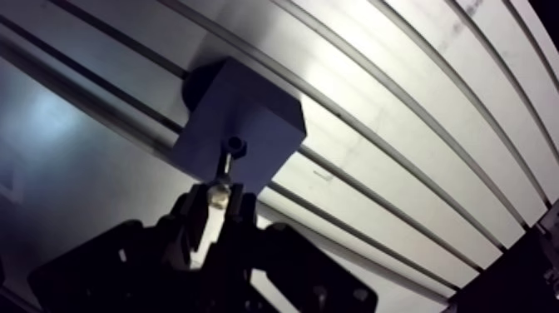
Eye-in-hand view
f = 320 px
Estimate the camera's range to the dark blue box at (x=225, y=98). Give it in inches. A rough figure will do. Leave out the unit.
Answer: 8
